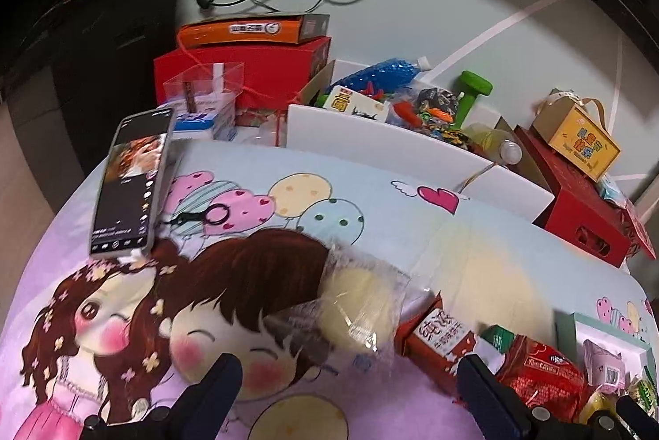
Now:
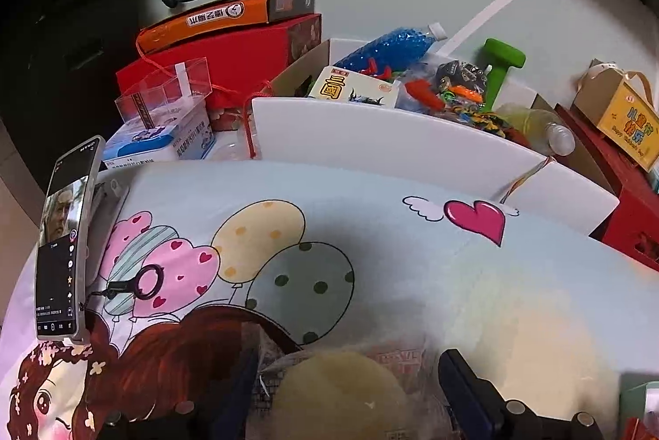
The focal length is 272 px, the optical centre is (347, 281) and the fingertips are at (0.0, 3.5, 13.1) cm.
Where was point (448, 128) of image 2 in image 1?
[423, 140]
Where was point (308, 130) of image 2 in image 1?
[327, 133]
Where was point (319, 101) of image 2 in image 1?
[333, 112]
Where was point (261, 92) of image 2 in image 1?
[294, 100]
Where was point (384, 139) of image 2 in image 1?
[378, 144]
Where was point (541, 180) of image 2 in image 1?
[489, 179]
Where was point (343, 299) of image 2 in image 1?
[357, 230]
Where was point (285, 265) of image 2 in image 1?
[321, 209]
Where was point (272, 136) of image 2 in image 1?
[299, 133]
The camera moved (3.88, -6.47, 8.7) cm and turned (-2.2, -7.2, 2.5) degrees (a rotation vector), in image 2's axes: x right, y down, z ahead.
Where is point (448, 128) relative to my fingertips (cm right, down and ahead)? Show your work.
In image 1: (423, 140)
Lens distortion: too large to triangulate
Depth ≈ 18.6 cm
Right of the camera ≈ 8.3 cm
Down from the camera ≈ -12.5 cm
Offset = (right, down, depth) − fingertips = (8.3, -12.5, 18.6) − (0.0, 3.5, 13.1) = (8.3, -16.0, 5.5) cm
If I closed now, would that point be between the fingertips? no
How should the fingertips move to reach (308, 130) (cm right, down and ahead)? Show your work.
In image 1: (327, 133)
Lens distortion: significant, but it mostly cancels in the depth
With the camera's turn undone = (327, 133) rotated by (2.2, 7.2, -2.5) degrees = (354, 120)
Shift in x = 354 − 308 = 46 px
Pixels from centre = 354 − 347 = 7 px
Depth = (focal length × move right − pixels from centre × move ahead) / shift = (272 × 3.88 − 7 × 8.7) / 46 = (1055.36 − 60.9) / 46 = 994.46 / 46 = 21.6 cm
Right of the camera ≈ -3.5 cm
Down from the camera ≈ -13.5 cm
Offset = (right, down, depth) − fingertips = (-3.5, -13.5, 21.6) − (0.0, 3.5, 13.1) = (-3.5, -17.0, 8.5) cm
If I closed now, would that point be between the fingertips? no
